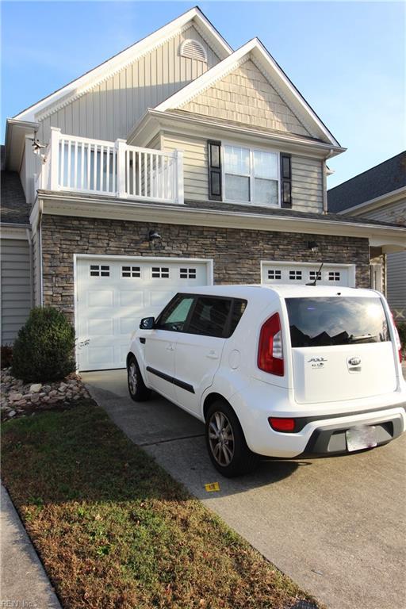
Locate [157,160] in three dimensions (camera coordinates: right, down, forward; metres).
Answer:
(-1.00, -3.16, 9.08)

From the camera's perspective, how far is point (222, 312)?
155 inches

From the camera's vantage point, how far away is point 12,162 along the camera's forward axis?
45.4 ft

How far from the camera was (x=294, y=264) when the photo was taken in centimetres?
977

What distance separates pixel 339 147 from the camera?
11.9 metres

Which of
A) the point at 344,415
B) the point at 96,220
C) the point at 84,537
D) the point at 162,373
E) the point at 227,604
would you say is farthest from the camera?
the point at 96,220

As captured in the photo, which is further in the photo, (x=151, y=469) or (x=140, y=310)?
(x=140, y=310)

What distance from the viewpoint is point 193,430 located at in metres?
4.77

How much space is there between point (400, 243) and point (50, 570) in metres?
11.1

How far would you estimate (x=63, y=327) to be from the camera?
6.97 metres

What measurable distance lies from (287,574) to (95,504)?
4.86 feet

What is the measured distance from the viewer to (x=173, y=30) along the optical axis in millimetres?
12484

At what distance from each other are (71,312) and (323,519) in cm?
592

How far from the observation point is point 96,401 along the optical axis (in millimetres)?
6000

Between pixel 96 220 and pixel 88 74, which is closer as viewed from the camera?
pixel 96 220

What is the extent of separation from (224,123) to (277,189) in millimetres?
2276

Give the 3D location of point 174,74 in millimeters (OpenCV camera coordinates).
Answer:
(-881, -7011, 12602)

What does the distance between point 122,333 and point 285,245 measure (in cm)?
425

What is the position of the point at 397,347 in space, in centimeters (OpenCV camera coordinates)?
(171, 38, 364)

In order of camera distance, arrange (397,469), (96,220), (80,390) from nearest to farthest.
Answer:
(397,469)
(80,390)
(96,220)

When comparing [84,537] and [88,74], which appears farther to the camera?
[88,74]

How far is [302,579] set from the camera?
233 cm

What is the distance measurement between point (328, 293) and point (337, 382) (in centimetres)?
75
